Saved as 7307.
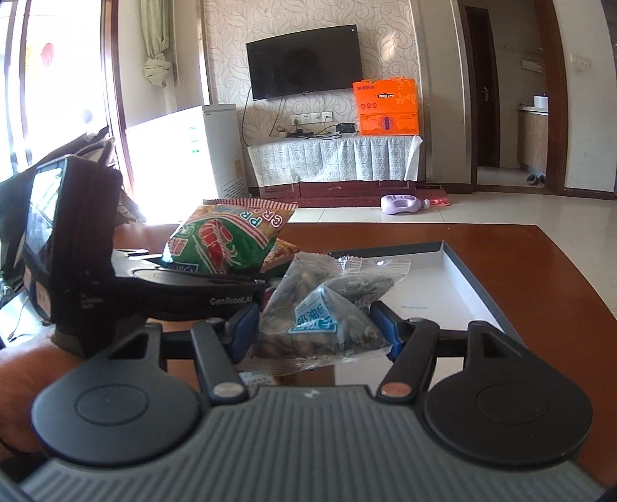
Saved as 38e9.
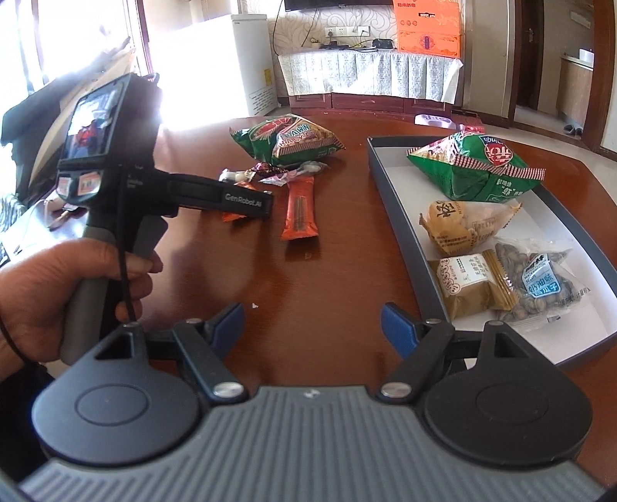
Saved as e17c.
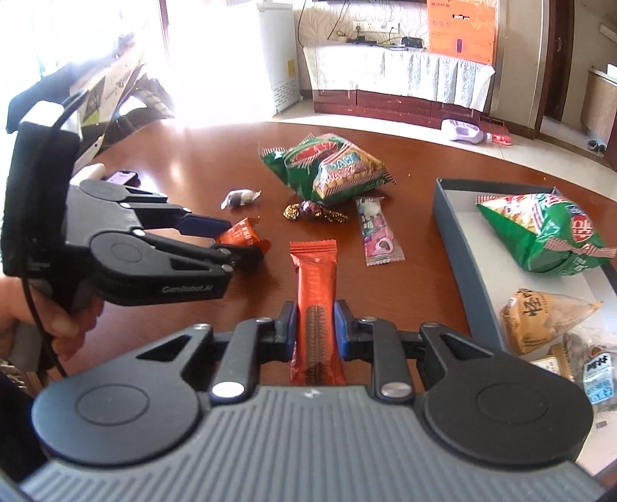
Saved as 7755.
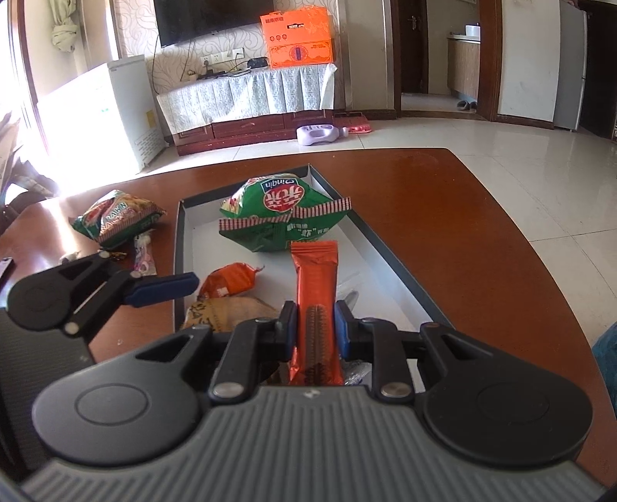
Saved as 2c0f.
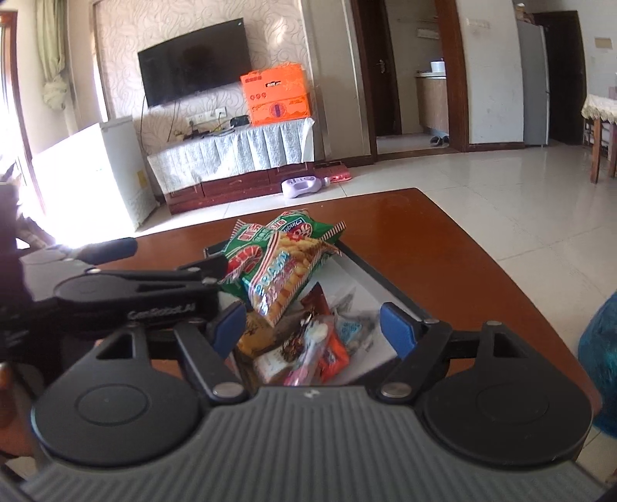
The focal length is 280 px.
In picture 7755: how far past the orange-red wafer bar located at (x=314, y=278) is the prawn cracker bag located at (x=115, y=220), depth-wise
Approximately 0.16 m.
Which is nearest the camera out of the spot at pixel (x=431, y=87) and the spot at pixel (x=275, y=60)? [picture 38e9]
The spot at pixel (x=431, y=87).
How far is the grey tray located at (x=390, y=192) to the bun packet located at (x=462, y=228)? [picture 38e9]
Approximately 0.08 m.
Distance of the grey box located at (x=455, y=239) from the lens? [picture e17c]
Approximately 0.22 m.
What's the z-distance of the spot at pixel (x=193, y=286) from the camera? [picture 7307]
Approximately 0.14 m.
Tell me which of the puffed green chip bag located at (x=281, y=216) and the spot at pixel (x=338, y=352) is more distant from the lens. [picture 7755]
The puffed green chip bag located at (x=281, y=216).
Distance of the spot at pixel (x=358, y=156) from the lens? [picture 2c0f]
Approximately 2.36 m.
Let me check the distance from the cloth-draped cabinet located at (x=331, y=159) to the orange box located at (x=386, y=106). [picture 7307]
Approximately 0.53 m.
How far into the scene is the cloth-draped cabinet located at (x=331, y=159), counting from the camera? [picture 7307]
Approximately 1.92 m.
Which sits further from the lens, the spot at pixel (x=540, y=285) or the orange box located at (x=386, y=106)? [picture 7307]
The orange box located at (x=386, y=106).
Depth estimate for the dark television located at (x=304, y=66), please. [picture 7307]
Approximately 1.97 m.
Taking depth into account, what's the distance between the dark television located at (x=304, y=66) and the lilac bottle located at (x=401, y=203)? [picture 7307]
Approximately 1.31 m.
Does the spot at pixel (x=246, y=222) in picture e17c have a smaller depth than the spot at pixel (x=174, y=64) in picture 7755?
Yes.
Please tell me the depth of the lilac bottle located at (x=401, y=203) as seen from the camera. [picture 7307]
Approximately 1.79 m.
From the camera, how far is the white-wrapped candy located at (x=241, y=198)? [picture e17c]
Approximately 0.32 m.
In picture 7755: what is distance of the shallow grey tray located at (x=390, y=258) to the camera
Approximately 0.22 m.
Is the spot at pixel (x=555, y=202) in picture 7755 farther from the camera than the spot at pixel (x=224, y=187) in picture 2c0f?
No.
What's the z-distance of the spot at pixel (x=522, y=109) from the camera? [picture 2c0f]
Approximately 2.23 m.
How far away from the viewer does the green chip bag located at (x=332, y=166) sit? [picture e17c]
Approximately 0.28 m.
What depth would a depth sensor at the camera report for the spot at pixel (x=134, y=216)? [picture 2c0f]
Approximately 1.86 m.
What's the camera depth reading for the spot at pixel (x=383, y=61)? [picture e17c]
Approximately 1.51 m.
